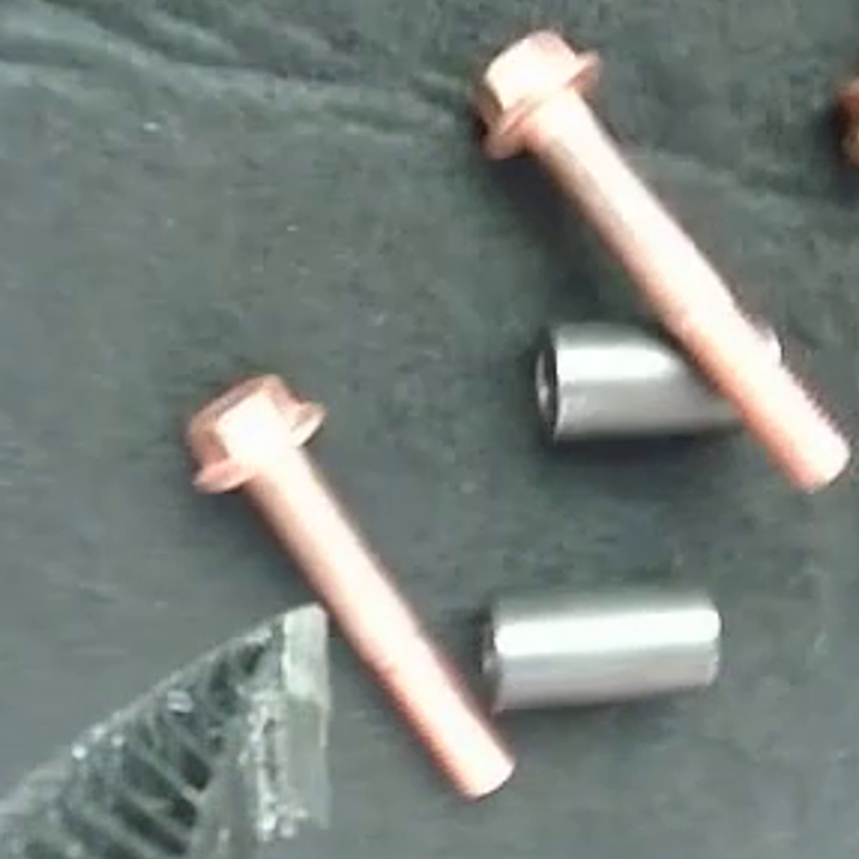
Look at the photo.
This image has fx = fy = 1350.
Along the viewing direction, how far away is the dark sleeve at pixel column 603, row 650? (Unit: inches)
~8 in

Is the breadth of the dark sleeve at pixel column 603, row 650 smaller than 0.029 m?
yes

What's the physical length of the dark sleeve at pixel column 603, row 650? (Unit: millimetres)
~36 mm

